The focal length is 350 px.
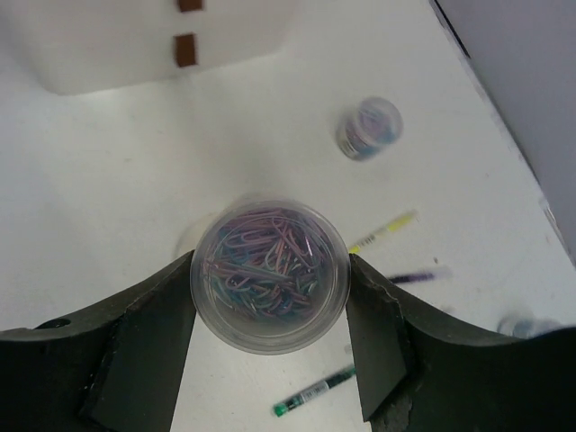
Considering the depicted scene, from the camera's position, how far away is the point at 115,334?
73 millimetres

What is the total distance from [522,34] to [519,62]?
0.120 ft

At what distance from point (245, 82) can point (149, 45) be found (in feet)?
0.384

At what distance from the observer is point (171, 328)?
10.7 cm

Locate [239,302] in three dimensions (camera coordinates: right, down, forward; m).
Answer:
(-0.017, 0.029, 0.127)

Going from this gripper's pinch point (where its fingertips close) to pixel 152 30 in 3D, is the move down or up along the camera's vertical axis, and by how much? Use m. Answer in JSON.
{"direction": "up", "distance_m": 0.187}

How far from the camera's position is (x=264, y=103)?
416 mm

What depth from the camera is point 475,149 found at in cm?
50.6

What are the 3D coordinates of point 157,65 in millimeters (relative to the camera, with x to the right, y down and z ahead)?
(-134, -160, 359)

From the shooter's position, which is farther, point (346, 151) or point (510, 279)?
point (510, 279)

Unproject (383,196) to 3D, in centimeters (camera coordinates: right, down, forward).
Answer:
(11.9, -3.1, 43.9)

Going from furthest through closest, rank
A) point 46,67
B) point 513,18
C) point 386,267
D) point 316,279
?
point 513,18 → point 386,267 → point 46,67 → point 316,279

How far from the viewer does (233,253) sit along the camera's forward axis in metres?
0.125

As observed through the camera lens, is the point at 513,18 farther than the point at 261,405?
Yes

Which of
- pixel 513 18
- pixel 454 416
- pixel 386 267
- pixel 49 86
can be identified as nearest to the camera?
pixel 454 416

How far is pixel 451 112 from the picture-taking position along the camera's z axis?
50.6 centimetres

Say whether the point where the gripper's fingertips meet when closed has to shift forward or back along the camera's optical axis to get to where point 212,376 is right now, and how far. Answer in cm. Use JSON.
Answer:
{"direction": "forward", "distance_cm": 18.8}

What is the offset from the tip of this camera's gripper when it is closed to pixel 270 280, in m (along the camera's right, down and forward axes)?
(0.000, 0.005, -0.023)

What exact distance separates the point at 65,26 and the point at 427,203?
0.422m

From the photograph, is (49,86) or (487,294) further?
(487,294)

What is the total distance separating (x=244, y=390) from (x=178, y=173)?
0.228 metres

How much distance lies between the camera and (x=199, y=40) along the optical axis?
1.148 feet

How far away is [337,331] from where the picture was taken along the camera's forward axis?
15.10 inches

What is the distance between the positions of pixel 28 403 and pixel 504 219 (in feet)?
1.844

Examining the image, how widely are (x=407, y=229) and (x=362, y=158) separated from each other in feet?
0.342

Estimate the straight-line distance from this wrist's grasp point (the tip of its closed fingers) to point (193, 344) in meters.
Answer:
0.230

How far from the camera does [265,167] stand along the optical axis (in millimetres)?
399
